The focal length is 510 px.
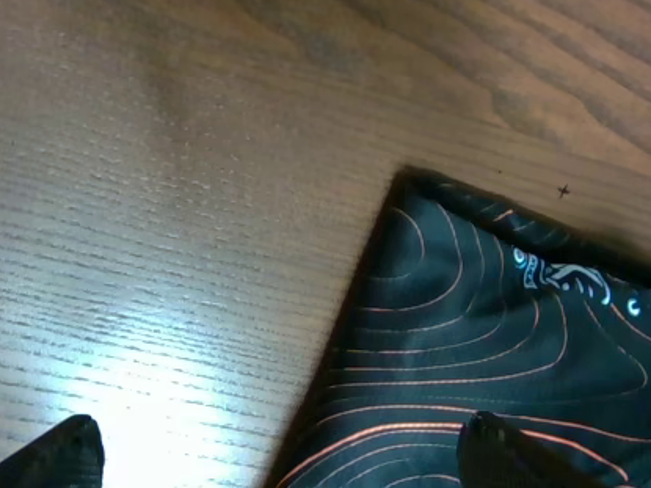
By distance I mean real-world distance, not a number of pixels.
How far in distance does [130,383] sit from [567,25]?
0.224 meters

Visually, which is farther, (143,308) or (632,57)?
(632,57)

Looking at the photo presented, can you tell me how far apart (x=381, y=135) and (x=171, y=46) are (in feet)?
0.274

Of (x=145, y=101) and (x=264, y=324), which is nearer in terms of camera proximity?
(x=145, y=101)

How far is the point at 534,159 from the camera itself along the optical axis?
222 mm

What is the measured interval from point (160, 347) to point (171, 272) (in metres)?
0.032

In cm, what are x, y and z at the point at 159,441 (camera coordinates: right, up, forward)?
(-7.0, -8.3, 20.6)

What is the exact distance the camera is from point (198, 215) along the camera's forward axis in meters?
0.188

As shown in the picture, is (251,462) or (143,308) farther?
(251,462)

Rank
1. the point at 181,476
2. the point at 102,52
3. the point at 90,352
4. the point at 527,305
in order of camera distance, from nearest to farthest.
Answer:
the point at 102,52, the point at 90,352, the point at 181,476, the point at 527,305

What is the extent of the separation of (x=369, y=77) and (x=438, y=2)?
0.122 ft

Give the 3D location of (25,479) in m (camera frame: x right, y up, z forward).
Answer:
(-0.043, -0.034, 0.068)

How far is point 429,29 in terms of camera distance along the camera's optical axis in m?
0.196

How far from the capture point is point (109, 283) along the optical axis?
0.605 ft

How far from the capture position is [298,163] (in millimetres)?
194

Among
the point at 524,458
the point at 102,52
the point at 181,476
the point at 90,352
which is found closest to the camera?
the point at 524,458

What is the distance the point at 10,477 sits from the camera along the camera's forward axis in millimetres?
65

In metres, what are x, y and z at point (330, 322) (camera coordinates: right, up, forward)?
(0.001, -0.033, 0.214)

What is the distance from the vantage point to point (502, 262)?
0.227 meters

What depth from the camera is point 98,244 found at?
0.591 feet

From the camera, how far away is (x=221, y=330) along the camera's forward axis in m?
0.201

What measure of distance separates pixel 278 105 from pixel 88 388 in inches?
5.17

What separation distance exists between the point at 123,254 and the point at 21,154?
0.158 ft
